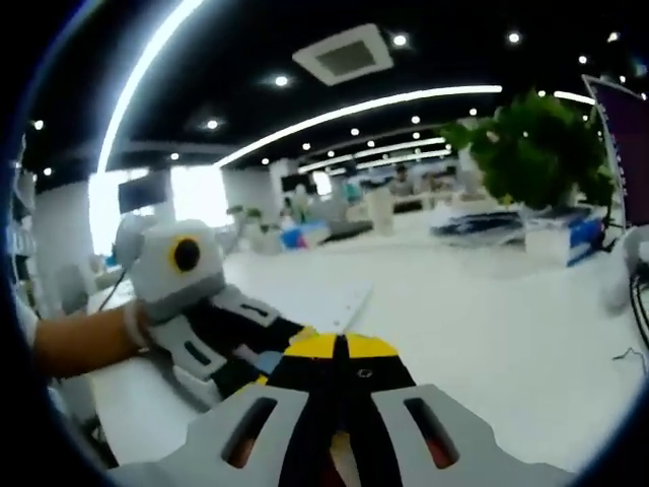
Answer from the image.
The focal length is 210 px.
1. Out of the point at <313, 78> and the point at <443, 303>, which one is the farther away?
point at <313, 78>
2. I want to know how far the point at <177, 194> is from the camera. I need it in mm.
3703
3. Is the point at <478, 391> nearer to the camera than the point at <471, 74>, or the other way round?
point at <478, 391>
4. Which is the far one, the point at <242, 270> or the point at <435, 291>?
point at <242, 270>
5. how far apart the point at <177, 194> and the point at <242, 270>
I need it in mm.
4665
